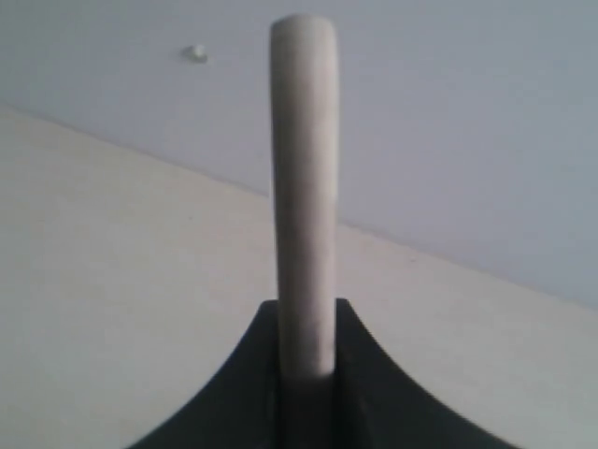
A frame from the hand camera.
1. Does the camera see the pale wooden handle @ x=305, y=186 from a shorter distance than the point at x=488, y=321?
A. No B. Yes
B
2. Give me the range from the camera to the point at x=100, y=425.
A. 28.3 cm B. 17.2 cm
A
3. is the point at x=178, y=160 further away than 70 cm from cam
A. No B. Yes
A
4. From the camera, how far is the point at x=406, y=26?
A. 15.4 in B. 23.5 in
A
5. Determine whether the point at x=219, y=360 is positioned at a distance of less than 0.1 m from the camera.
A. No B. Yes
A
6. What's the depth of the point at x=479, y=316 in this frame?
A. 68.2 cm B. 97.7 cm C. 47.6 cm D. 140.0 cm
C
